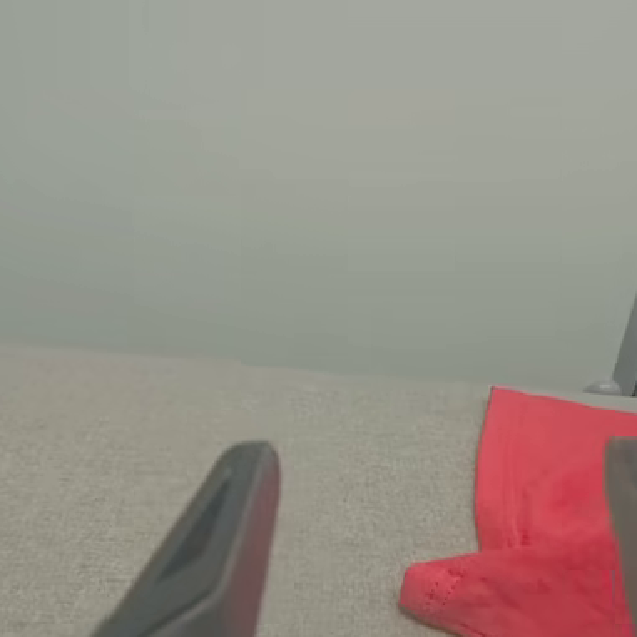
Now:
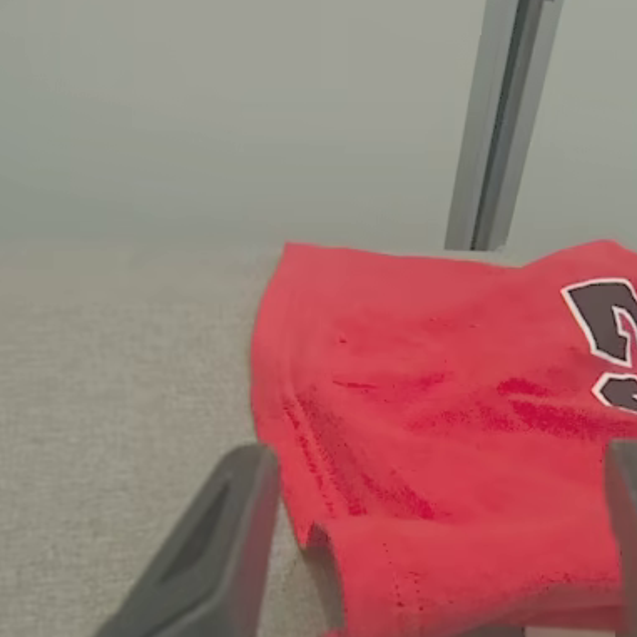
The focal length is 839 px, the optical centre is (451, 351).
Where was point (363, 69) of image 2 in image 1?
[554, 207]
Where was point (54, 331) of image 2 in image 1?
[298, 467]
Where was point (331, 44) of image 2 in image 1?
[526, 183]
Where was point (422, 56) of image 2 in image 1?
[610, 197]
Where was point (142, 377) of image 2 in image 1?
[380, 522]
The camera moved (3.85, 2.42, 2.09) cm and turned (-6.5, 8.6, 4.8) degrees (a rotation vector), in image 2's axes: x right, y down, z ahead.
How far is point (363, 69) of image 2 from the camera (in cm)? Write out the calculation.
Match in image 1: (554, 207)
Lens distortion: small
Corrected for the turn = (554, 207) rotated by (6.5, -8.6, -4.8) degrees = (412, 105)
Disparity in x = 412 - 363 = 49 px
Pixels from centre = 412 - 451 = -39 px
Depth = (focal length * move right - pixels from centre * move ahead) / disparity = (839 * 3.85 - (-39) * 2.09) / 49 = (3230.15 - (-81.51)) / 49 = 3311.66 / 49 = 67.6 cm
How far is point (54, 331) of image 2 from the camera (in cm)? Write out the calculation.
Match in image 1: (298, 467)
Lens distortion: small
Corrected for the turn = (298, 467) rotated by (6.5, -8.6, -4.8) degrees = (172, 392)
Disparity in x = 172 - 54 = 118 px
Pixels from centre = 172 - 451 = -279 px
Depth = (focal length * move right - pixels from centre * move ahead) / disparity = (839 * 3.85 - (-279) * 2.09) / 118 = (3230.15 - (-583.11)) / 118 = 3813.26 / 118 = 32.3 cm
